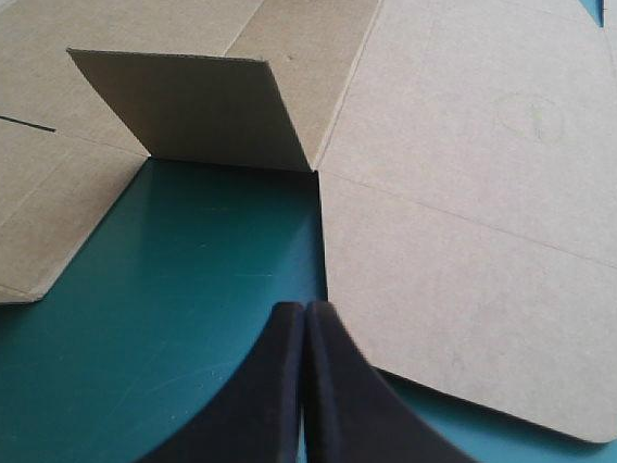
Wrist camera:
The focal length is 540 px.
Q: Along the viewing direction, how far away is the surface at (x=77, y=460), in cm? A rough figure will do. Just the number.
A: 20
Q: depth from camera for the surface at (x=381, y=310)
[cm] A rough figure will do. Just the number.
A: 25
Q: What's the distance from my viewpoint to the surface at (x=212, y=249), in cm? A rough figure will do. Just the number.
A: 27
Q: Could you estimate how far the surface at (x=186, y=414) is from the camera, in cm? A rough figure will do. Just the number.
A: 21
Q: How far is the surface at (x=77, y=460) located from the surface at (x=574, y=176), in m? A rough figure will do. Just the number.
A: 0.29
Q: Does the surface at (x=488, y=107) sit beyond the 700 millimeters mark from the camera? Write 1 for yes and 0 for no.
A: 0
